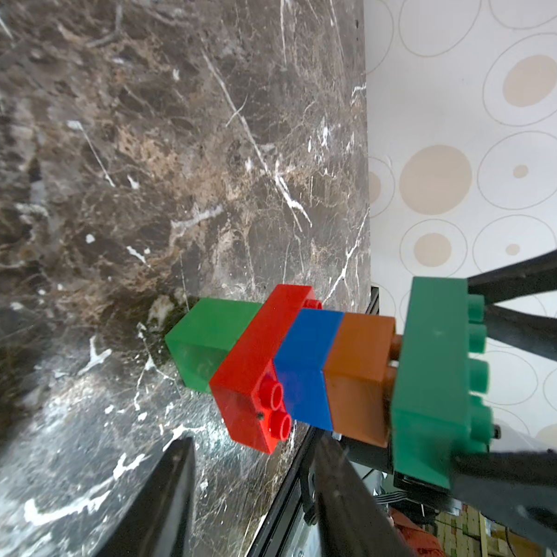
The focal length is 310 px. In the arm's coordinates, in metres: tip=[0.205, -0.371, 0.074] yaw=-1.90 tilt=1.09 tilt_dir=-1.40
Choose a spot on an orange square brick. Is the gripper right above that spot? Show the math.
Orange square brick: pixel (359, 376)
Spot straight below the gripper: (118, 408)
Error right in the picture: about 0.024 m
Error up in the picture: about 0.020 m
Picture right, in the arm's axes = (cos(yaw), sin(yaw)) = (cos(-1.90), sin(-1.90)) = (-0.323, -0.946)
Picture up, in the arm's axes = (-sin(yaw), cos(yaw)) = (0.946, -0.323)
Move = error right * picture right + error up * picture up = 0.024 * (-0.323, -0.946) + 0.020 * (0.946, -0.323) = (0.011, -0.029) m
Goal = tip + move = (0.205, -0.371) + (0.011, -0.029) = (0.216, -0.400) m
Distance to move = sqrt(0.011^2 + (-0.029)^2) = 0.031 m
Lined up (within 0.02 m)? 0.031 >= 0.02, so no
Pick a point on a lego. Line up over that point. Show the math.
Lego: pixel (202, 339)
Spot straight below the gripper: (118, 408)
Error right in the picture: about 0.028 m
Error up in the picture: about 0.024 m
Picture right, in the arm's axes = (cos(yaw), sin(yaw)) = (cos(-1.90), sin(-1.90)) = (-0.323, -0.946)
Picture up, in the arm's axes = (-sin(yaw), cos(yaw)) = (0.946, -0.323)
Move = error right * picture right + error up * picture up = 0.028 * (-0.323, -0.946) + 0.024 * (0.946, -0.323) = (0.014, -0.034) m
Goal = tip + move = (0.205, -0.371) + (0.014, -0.034) = (0.219, -0.405) m
Distance to move = sqrt(0.014^2 + (-0.034)^2) = 0.037 m
Lined up before moving (within 0.02 m)? 0.037 >= 0.02, so no
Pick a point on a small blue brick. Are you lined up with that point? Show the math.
Small blue brick: pixel (304, 352)
Spot straight below the gripper: (118, 408)
Error right in the picture: about 0.028 m
Error up in the picture: about 0.024 m
Picture right, in the arm's axes = (cos(yaw), sin(yaw)) = (cos(-1.90), sin(-1.90)) = (-0.323, -0.946)
Picture up, in the arm's axes = (-sin(yaw), cos(yaw)) = (0.946, -0.323)
Move = error right * picture right + error up * picture up = 0.028 * (-0.323, -0.946) + 0.024 * (0.946, -0.323) = (0.014, -0.034) m
Goal = tip + move = (0.205, -0.371) + (0.014, -0.034) = (0.219, -0.405) m
Distance to move = sqrt(0.014^2 + (-0.034)^2) = 0.037 m
Lined up (within 0.02 m)? 0.037 >= 0.02, so no
